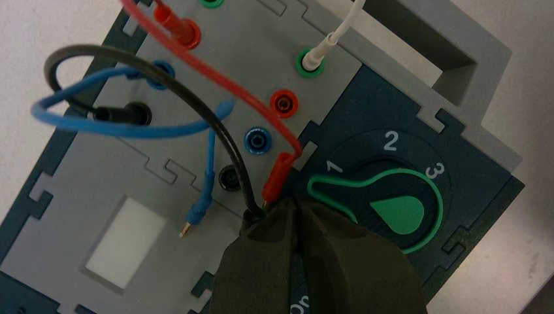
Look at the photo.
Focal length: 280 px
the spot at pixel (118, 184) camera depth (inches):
5.8
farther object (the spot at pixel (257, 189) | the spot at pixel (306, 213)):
spot at pixel (257, 189)
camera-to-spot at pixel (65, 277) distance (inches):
6.1
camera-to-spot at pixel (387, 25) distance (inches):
6.2
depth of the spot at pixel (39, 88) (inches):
8.7
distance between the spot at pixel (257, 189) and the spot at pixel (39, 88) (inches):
8.1
